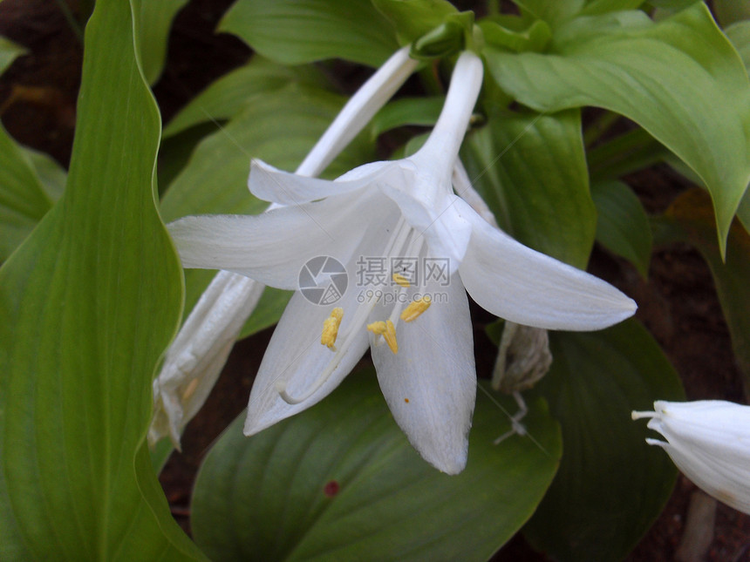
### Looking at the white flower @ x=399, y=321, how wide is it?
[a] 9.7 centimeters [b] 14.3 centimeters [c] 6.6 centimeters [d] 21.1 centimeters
a

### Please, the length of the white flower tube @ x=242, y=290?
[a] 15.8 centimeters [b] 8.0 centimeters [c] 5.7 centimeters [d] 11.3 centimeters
d

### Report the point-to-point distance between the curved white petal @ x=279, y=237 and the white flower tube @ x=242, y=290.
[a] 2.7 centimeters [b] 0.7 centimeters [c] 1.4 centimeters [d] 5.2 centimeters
a

